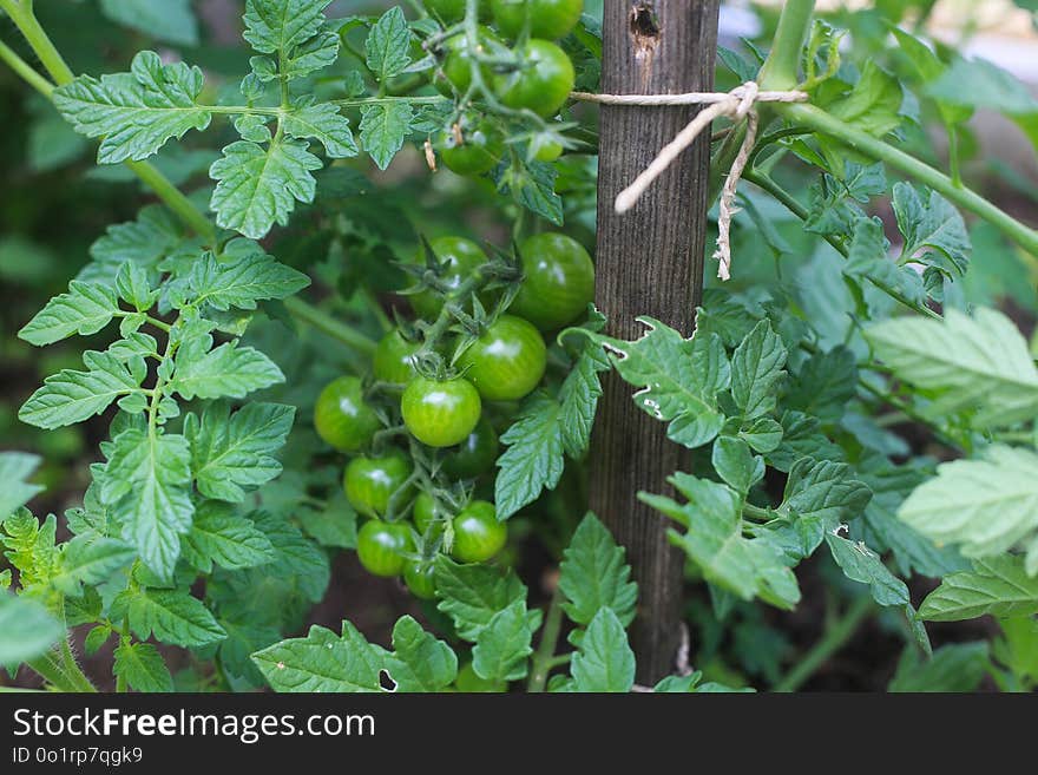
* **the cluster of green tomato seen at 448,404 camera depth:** 42.9 centimetres
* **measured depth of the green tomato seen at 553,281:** 45.9 centimetres
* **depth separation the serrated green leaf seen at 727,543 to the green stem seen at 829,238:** 6.0 centimetres
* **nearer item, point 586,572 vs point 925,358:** Point 925,358
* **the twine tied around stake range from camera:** 40.3 centimetres
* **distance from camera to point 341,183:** 49.6 centimetres
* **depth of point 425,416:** 43.1 centimetres
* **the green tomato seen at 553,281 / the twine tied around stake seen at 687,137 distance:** 7.6 centimetres
